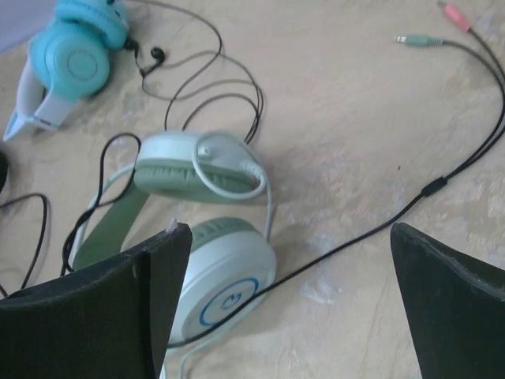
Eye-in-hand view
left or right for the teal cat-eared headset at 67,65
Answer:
left
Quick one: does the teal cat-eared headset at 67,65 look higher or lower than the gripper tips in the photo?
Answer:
higher
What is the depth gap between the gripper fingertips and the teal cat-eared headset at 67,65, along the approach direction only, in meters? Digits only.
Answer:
0.28
